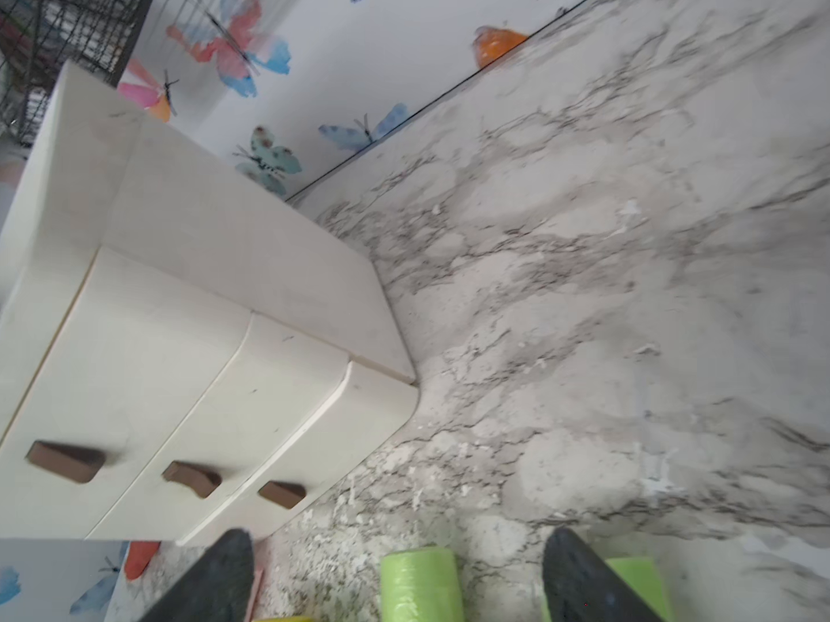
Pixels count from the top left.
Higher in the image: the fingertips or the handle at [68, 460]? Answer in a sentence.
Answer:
The handle at [68, 460] is higher in the image.
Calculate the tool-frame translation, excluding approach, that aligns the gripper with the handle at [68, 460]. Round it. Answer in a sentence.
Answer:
In the end effector's frame, pointing the fingers straight at the handle at [68, 460] calls for a shift of 19cm to the left and 8cm down.
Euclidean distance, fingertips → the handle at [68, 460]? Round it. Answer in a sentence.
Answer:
Measured at the fingertips, my distance to the handle at [68, 460] is 23cm.
